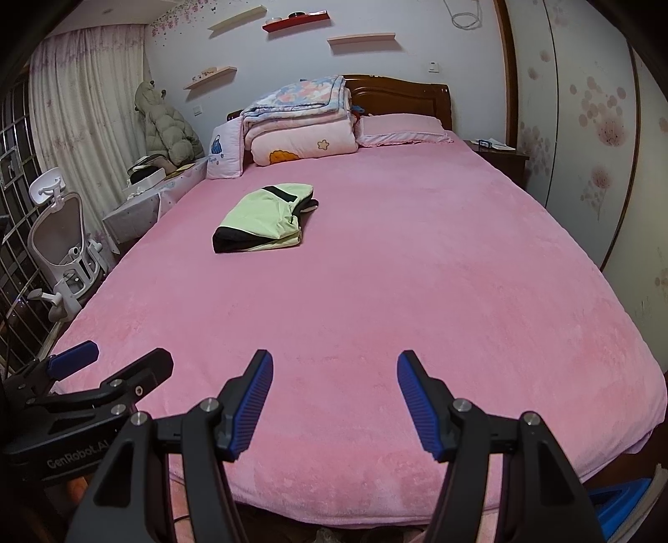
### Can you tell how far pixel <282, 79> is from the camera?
58.4 inches

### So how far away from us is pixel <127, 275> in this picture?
27.3 inches

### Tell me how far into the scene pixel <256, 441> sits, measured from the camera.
10.3 inches

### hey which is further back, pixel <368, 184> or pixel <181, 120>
Pixel <181, 120>

